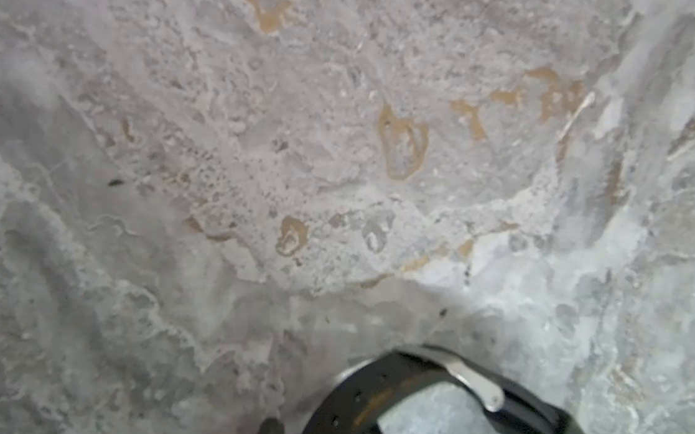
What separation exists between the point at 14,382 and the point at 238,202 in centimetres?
5.8

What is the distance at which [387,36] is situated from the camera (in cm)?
9.4

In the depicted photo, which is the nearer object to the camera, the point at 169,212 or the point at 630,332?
the point at 169,212

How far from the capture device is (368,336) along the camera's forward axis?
10.6 centimetres

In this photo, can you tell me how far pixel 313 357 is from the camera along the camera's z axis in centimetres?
10.3

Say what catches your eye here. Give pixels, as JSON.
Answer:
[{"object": "black watch", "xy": [536, 423]}]

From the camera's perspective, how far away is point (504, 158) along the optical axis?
109 mm

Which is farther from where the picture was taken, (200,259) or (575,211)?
(575,211)

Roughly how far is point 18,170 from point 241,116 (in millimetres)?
44

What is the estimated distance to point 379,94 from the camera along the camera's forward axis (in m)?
0.10

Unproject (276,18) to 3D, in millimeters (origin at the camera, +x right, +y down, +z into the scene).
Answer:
(-15, -39, 86)

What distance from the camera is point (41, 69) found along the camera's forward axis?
0.248 ft

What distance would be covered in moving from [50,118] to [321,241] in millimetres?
61

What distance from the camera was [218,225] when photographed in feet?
0.30

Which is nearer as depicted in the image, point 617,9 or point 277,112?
point 277,112

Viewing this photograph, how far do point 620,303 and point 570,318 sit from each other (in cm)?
1.7

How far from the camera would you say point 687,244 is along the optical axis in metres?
0.13

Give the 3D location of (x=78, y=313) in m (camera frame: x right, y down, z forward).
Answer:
(-0.057, 0.019, 0.086)
